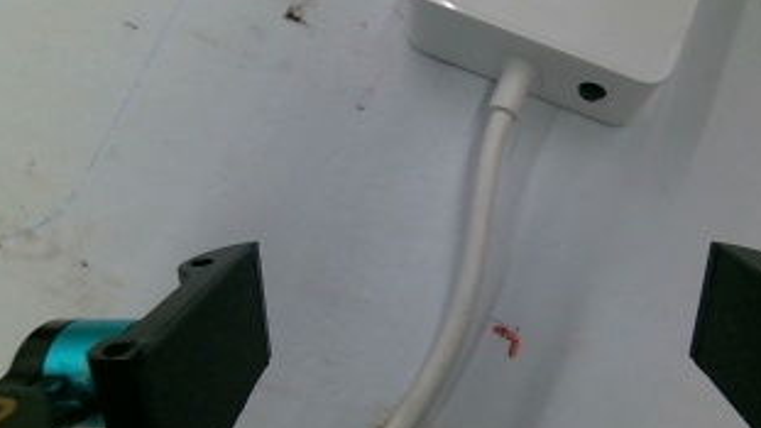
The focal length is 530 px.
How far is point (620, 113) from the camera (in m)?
0.174
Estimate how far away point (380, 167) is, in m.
0.180
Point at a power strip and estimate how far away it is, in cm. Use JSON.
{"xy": [590, 23], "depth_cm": 15.9}
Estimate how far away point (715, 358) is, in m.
0.100
